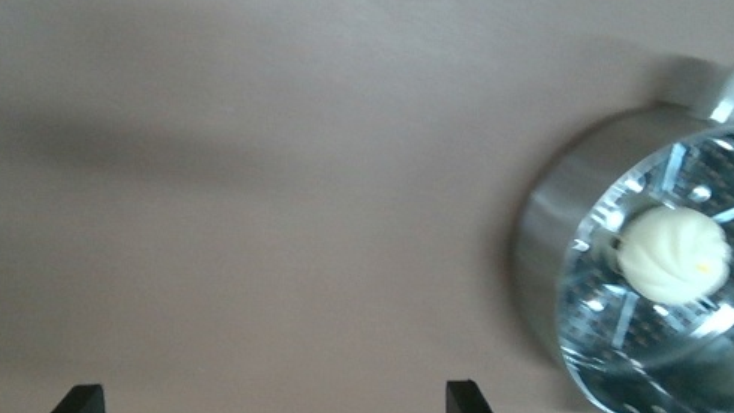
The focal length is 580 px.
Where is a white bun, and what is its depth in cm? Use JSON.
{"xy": [677, 252], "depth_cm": 44.0}
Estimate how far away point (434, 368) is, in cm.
49.4
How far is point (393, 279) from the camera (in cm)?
46.5
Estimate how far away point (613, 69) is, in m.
0.434
